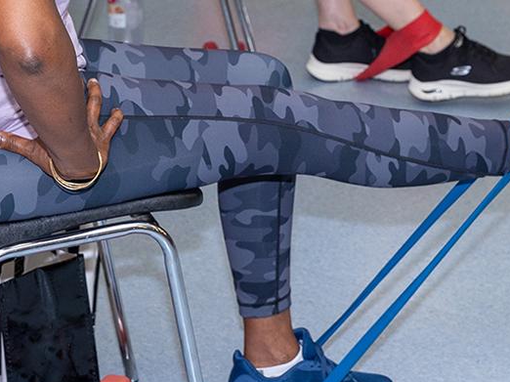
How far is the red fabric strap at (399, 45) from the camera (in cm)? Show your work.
Edges: (357, 75), (440, 31)
Actual size ≈ 19.4 cm
Apparent size = sqrt((440 - 357)^2 + (75 - 31)^2) = 94 px
Focal length ≈ 1890 px
Depth = focal length * actual size / apparent size = 1890 * 19.4 / 94 = 390.1 cm
